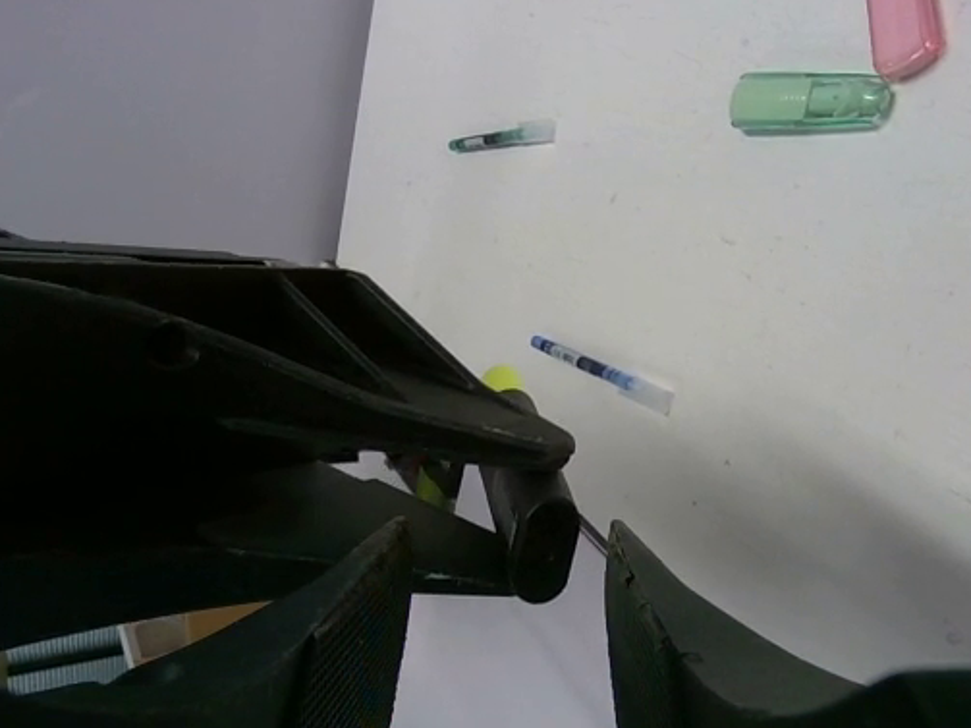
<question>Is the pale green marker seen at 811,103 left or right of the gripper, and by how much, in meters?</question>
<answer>Maybe 0.132m right.</answer>
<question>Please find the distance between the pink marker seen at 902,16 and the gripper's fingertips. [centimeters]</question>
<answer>Looks like 30.5cm.</answer>
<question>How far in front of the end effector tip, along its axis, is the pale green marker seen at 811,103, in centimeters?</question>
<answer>I'd say 26.8cm.</answer>
